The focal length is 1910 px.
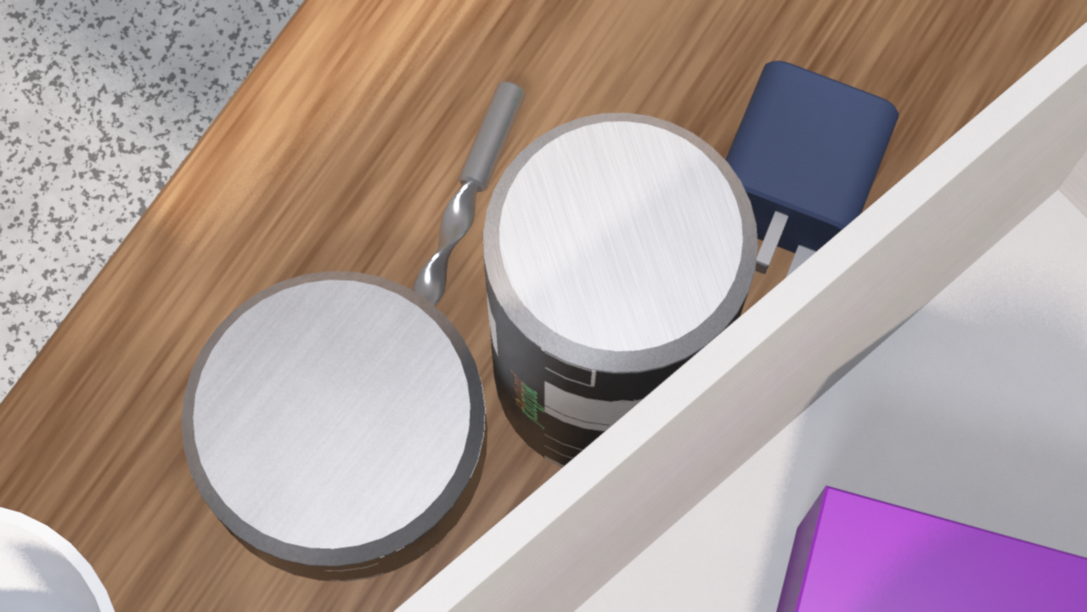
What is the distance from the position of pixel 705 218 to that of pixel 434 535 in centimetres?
13.6

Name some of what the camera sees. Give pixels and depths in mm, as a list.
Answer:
- plug [808, 157]: 553 mm
- can [336, 425]: 529 mm

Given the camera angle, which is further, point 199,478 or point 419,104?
point 419,104

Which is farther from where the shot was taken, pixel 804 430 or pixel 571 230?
pixel 804 430

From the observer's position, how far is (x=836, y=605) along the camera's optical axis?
487mm

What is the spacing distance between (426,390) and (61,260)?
1.03 metres

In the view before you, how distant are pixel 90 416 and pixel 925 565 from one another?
9.72 inches

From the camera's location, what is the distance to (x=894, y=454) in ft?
1.84

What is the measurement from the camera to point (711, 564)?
55.0 centimetres

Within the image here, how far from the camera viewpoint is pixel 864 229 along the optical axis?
40.4 centimetres

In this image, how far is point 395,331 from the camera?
53.8 centimetres

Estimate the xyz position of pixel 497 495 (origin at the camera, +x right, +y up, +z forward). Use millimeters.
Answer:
(-14, -55, 559)

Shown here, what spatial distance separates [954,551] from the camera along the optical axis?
1.610ft

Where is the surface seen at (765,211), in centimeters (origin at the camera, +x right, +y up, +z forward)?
(6.5, 2.8, 55.9)

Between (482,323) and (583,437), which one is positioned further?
(482,323)

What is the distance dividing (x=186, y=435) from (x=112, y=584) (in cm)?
5.5

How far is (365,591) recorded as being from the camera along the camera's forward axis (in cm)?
55.1

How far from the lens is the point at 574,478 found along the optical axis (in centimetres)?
38.7
